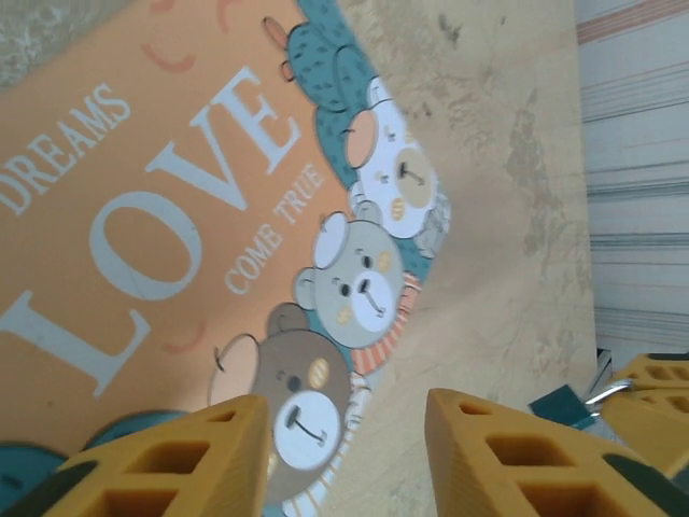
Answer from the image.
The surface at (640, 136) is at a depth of 56.6 cm.
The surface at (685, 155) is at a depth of 54.0 cm.
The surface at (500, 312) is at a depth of 38.4 cm.
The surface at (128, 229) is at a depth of 9.1 cm.
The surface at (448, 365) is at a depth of 32.2 cm.
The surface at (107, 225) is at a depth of 8.8 cm.
